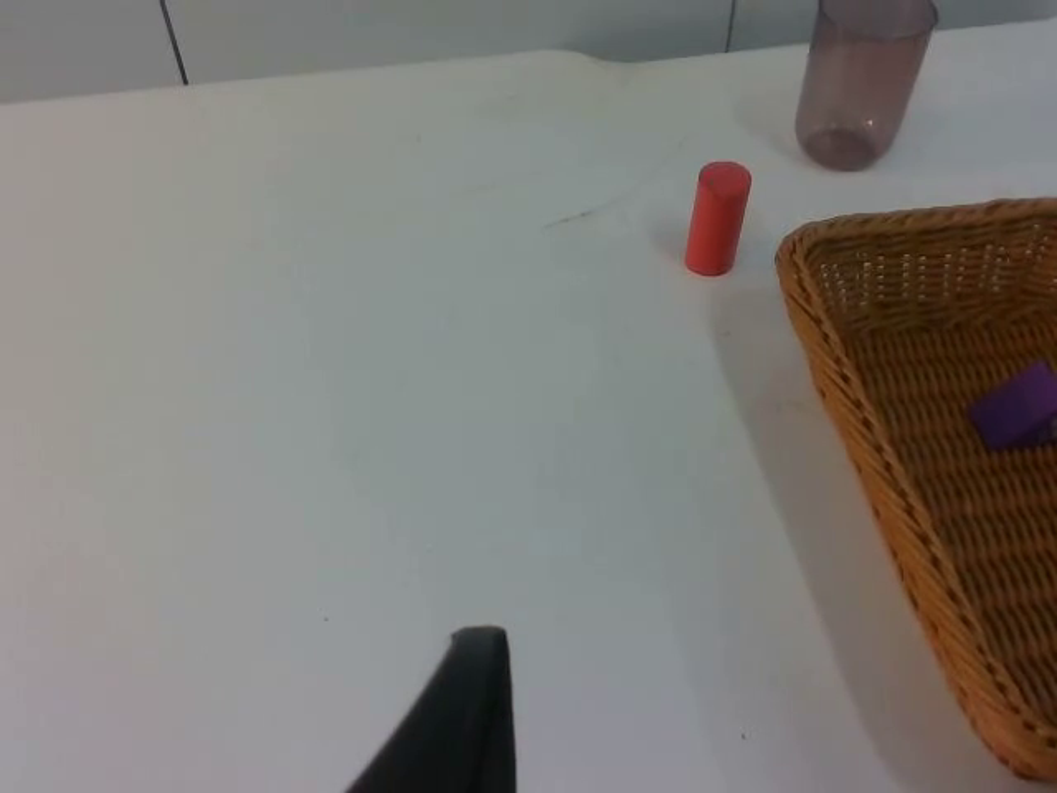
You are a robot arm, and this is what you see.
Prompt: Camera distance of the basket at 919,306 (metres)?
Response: roughly 0.563 m

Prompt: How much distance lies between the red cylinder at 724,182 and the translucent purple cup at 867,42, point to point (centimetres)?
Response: roughly 14.6 cm

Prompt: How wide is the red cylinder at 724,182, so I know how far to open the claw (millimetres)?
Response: roughly 27 mm

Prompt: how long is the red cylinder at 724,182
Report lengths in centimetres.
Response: roughly 6.6 cm

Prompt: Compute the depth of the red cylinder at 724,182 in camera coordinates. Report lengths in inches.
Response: roughly 22.5 in

